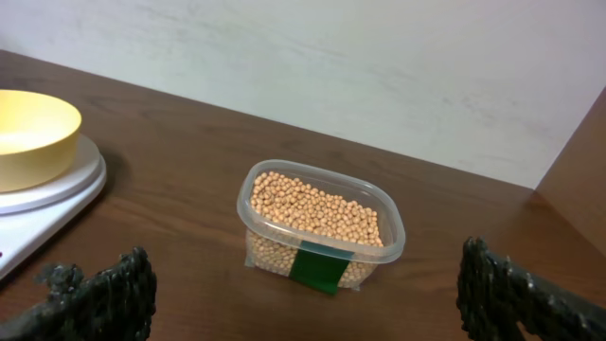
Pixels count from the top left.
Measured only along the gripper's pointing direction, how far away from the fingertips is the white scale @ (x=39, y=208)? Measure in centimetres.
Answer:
It's 15.3 centimetres.
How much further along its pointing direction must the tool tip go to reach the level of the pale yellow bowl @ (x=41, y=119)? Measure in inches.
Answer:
That'd be 8.8 inches.
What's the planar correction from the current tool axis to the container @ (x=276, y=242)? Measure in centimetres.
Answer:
Go 2.0 centimetres left and 9.0 centimetres down.
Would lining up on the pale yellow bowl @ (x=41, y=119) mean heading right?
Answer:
no
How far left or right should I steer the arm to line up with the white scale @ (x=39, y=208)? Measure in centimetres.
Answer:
Maybe 22.8 centimetres left.
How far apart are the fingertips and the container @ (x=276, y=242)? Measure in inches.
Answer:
Roughly 6.4 inches.
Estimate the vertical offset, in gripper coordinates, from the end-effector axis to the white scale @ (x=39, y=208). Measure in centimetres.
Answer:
Move the gripper 7.0 centimetres down.
